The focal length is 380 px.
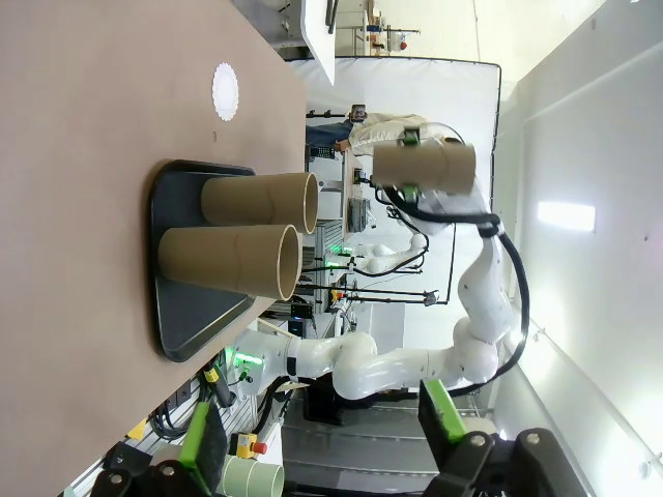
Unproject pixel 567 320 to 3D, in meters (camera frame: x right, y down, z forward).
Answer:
(1.840, 0.488, 2.422)

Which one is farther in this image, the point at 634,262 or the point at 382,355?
the point at 634,262

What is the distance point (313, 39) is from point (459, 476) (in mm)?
1350

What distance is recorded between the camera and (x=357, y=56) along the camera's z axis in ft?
10.34

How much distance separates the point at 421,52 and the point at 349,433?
4812 mm

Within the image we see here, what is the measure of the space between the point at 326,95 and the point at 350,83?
25.1 centimetres

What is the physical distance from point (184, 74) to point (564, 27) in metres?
5.56

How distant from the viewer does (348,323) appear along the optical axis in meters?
2.71

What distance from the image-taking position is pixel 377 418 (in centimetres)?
422.2

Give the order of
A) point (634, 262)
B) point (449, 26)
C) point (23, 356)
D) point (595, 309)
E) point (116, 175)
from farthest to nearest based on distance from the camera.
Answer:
point (449, 26) > point (595, 309) > point (634, 262) > point (116, 175) > point (23, 356)

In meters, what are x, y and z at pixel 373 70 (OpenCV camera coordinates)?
(0.445, -1.713, 3.169)

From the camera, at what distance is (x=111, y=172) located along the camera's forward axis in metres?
0.33

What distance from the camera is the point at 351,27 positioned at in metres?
3.48

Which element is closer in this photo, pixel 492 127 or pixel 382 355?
pixel 382 355

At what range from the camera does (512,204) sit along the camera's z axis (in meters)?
3.71

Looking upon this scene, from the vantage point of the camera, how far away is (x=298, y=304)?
104.25 inches

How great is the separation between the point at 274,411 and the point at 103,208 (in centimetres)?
109.3

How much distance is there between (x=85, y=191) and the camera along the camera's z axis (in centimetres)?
29.4

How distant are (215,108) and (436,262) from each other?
3.17m

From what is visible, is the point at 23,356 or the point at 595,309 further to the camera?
the point at 595,309

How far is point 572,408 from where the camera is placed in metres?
2.10

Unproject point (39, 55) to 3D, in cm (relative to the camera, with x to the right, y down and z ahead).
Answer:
(-22.9, -16.1, 20.6)

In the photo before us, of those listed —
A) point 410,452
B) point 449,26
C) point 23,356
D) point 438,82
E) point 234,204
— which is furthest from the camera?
point 449,26
